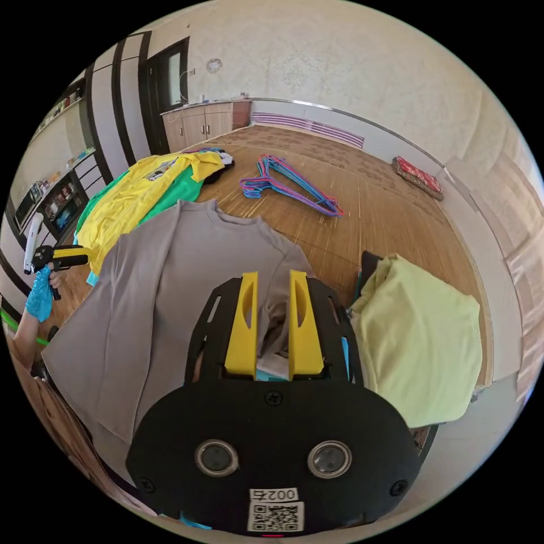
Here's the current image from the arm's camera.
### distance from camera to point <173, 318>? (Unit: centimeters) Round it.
About 28 cm.

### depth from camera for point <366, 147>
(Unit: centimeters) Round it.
Somewhere near 134 cm.

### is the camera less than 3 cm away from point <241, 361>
No

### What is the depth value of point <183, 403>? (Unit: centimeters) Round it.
4 cm from the camera.

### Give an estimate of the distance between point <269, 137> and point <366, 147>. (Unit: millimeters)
About 1212 mm.

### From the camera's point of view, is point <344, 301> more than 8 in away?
Yes

